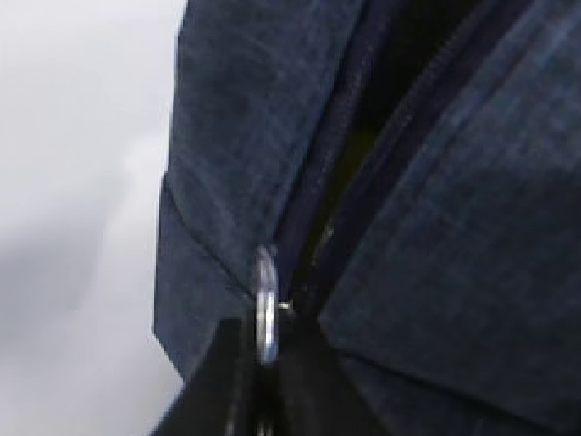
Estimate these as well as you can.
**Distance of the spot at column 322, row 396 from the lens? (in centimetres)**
9.4 cm

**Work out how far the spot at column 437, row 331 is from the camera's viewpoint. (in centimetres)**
13.3 cm

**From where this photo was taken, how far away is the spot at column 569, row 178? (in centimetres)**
10.6 cm

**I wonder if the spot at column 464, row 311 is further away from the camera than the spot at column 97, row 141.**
no

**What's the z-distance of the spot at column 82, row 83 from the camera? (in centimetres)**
37.4 cm

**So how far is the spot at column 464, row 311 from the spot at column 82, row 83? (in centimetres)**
28.5 cm

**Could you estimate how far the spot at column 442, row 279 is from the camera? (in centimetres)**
12.7 cm

